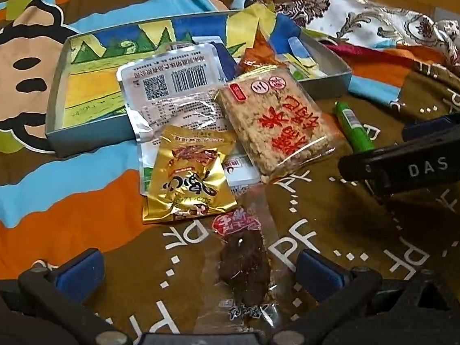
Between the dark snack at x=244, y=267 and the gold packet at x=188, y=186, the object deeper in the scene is the gold packet.
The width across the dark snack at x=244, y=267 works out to 29 mm.
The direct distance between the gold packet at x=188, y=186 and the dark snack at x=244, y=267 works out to 72 mm.
